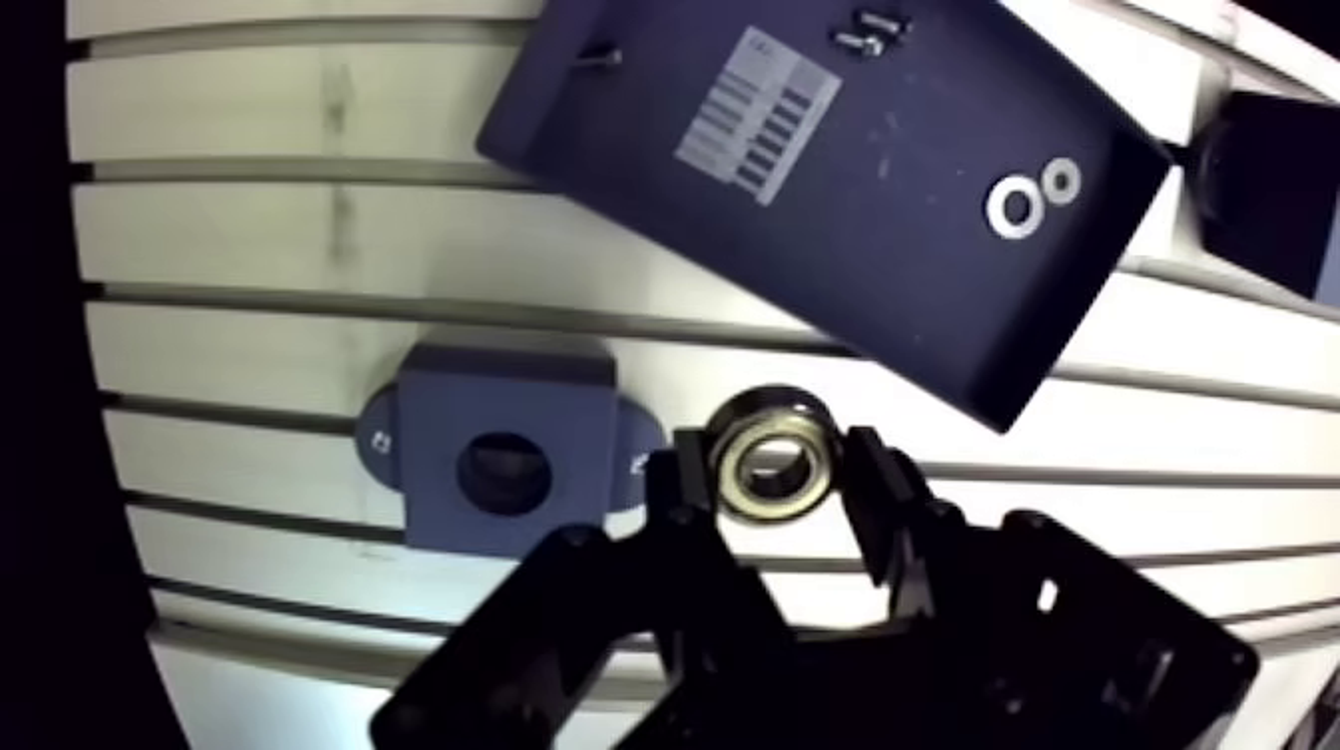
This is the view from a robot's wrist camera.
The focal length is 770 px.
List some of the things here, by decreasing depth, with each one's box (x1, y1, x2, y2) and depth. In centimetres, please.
dark blue plastic part: [355, 343, 666, 557]; 25.8 cm
metal washer: [985, 174, 1045, 241]; 24.8 cm
metal washer: [1041, 158, 1083, 205]; 24.2 cm
metal screw: [832, 32, 887, 58]; 22.1 cm
metal screw: [572, 46, 624, 68]; 22.0 cm

